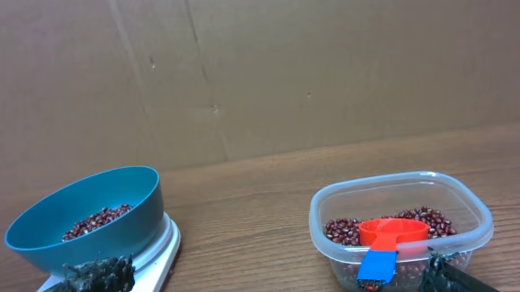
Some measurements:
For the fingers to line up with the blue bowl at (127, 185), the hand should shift 9 inches to the left.
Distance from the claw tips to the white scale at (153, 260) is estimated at 12 inches.
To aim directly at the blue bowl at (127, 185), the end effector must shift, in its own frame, down.
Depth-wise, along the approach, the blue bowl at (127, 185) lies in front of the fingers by 12 inches.
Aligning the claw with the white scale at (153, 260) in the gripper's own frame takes 6 inches to the left and 7 inches down.
